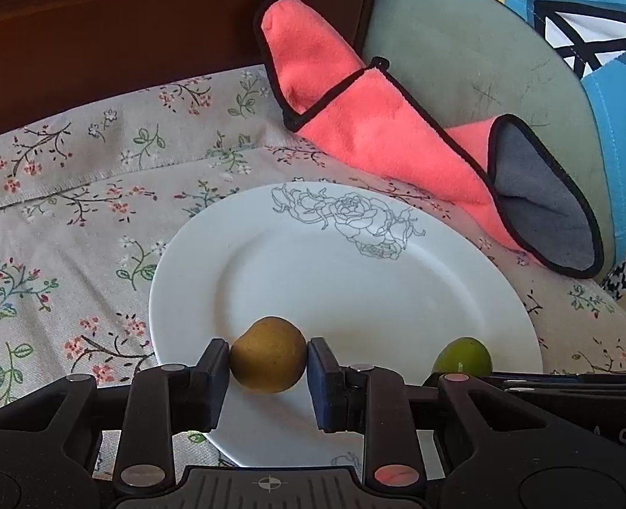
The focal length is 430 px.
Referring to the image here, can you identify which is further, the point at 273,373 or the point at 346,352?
the point at 346,352

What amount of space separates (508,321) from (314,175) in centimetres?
16.8

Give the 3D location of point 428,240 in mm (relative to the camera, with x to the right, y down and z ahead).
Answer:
(74, -8, 270)

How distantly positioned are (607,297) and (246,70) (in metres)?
0.338

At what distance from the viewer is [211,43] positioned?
30.3 centimetres

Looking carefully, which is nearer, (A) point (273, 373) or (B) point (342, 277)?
(A) point (273, 373)

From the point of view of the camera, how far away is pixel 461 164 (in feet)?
0.977

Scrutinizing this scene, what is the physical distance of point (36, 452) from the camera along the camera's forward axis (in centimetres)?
5.8

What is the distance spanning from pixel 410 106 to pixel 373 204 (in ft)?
0.348

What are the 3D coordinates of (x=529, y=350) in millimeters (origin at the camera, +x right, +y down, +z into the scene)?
(120, 53, 213)

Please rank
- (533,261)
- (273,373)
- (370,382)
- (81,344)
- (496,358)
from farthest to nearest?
(533,261), (496,358), (81,344), (273,373), (370,382)

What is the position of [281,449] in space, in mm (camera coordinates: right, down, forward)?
(-10, 72, 149)

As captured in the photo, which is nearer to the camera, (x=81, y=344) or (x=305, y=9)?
(x=81, y=344)

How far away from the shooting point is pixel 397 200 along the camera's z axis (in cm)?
28.9

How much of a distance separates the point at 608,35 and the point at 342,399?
0.301m

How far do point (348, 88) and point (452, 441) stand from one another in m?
0.298

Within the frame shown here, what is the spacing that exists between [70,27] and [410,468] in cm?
29.9

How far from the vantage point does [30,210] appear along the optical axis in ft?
0.761

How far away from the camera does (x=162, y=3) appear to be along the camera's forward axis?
0.254 metres

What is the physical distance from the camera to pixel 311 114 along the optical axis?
0.326 metres

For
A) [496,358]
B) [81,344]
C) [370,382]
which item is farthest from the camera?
[496,358]

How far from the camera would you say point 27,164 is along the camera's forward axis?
228 millimetres

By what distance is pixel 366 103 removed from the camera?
333mm
